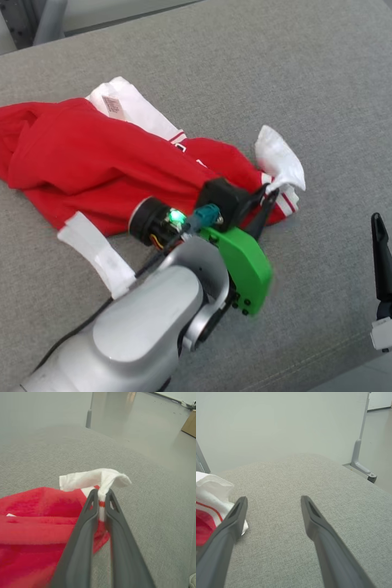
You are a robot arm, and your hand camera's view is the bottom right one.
**Question:** What is the Euclidean distance between point 257,429 and point 290,499 in centimetres? Number only.
**Answer:** 55.5

**Question:** Say the depth of point 249,545. [centimetres] Number only.
**Answer:** 19.5

**Question:** How long would a straight line from point 353,510 to point 348,502 be in centimetres? Number only.
**Answer:** 2.2

